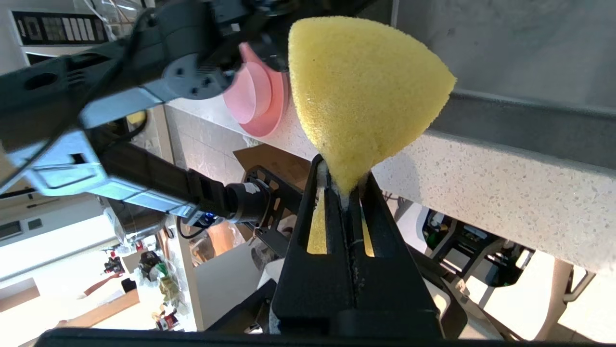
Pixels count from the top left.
Check which of the spot at pixel <82, 305> and the spot at pixel <217, 269> is farther from the camera.
Answer:
spot at pixel <82, 305>
Depth order question: does the spot at pixel <554, 79> come after the spot at pixel <183, 304> going away from the camera? Yes or no?
Answer:
No
Tell me if the spot at pixel <515, 108> is nearer to the camera than 1 meter. Yes or no?
Answer:
Yes
Between the spot at pixel <554, 79> and the spot at pixel <480, 207>, what's the distance in metres? Leave out the unit.
Answer:
0.23
closer to camera: the spot at pixel <480, 207> or the spot at pixel <161, 285>?
Answer:
spot at pixel <480, 207>
